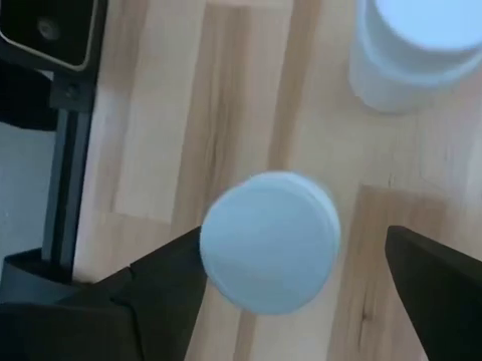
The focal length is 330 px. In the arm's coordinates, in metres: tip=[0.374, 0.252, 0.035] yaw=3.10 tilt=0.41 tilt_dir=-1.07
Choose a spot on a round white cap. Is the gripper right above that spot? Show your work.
Round white cap: pixel (270, 234)
Going straight down, the gripper lands at: (300, 238)
Error right in the image ≈ -0.004 m
Error up in the image ≈ 0.006 m
Image right, in the arm's axes = (cos(yaw), sin(yaw)) = (cos(3.10), sin(3.10)) = (-0.999, 0.042)
Image up, in the arm's axes = (-sin(yaw), cos(yaw)) = (-0.042, -0.999)
Move = error right × image right + error up × image up = -0.004 × (-0.999, 0.042) + 0.006 × (-0.042, -0.999) = (0.004, -0.006) m
Target = tip + move = (0.374, 0.252) + (0.004, -0.006) = (0.378, 0.246) m
Distance to move = √(0.004² + (-0.006)²) = 0.007 m
Lined up (within 0.02 m)? 0.007 < 0.02, so yes
